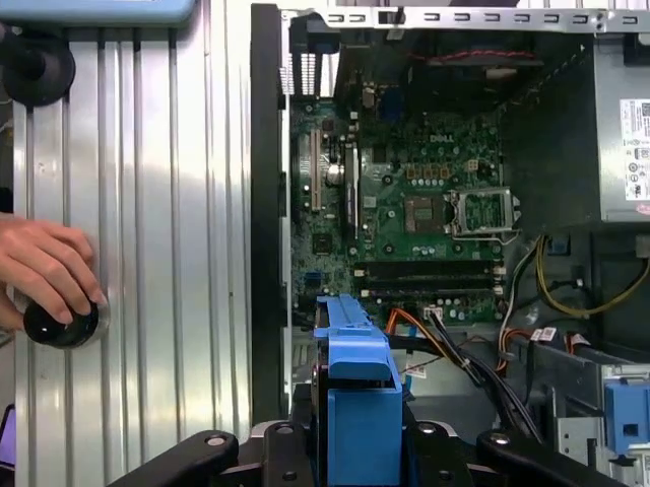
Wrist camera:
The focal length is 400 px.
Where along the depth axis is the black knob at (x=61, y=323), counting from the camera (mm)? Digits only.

380

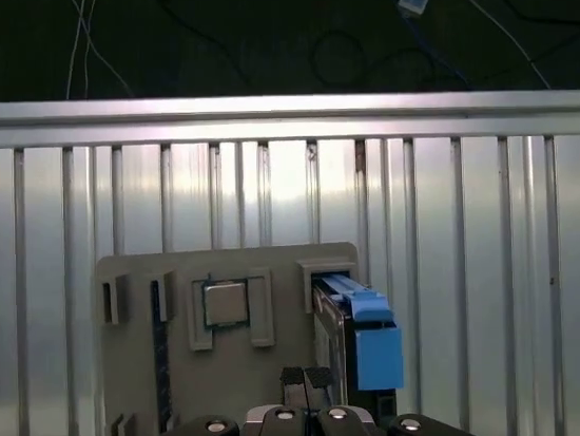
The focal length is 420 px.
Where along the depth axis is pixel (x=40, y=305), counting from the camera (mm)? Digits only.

331

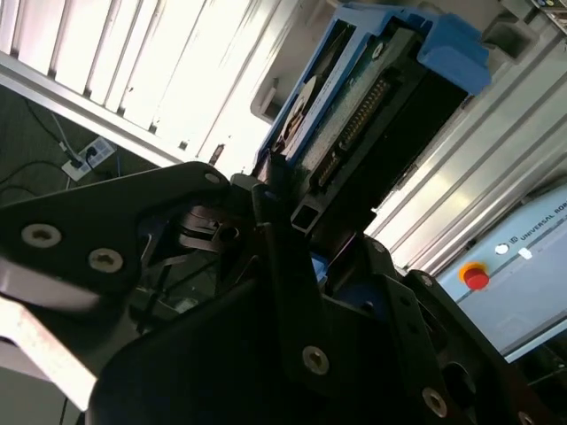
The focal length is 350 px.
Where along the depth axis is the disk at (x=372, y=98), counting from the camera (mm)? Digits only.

103

